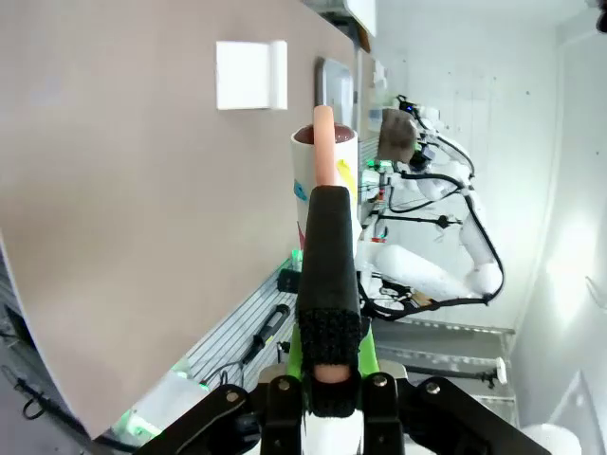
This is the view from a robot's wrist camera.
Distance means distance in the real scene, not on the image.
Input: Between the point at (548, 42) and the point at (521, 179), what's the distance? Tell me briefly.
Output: The point at (548, 42) and the point at (521, 179) are 1.65m apart.
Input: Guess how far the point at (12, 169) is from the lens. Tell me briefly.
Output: The camera depth at the point at (12, 169) is 0.21m.
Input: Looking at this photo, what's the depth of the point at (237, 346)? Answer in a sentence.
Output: As far as I can tell, the point at (237, 346) is 0.89m from the camera.
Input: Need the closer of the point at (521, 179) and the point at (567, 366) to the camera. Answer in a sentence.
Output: Checking the point at (521, 179) against the point at (567, 366), the one with less depth is the point at (567, 366).
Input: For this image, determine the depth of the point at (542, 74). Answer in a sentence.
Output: Looking through the camera, the point at (542, 74) is about 2.85m away.
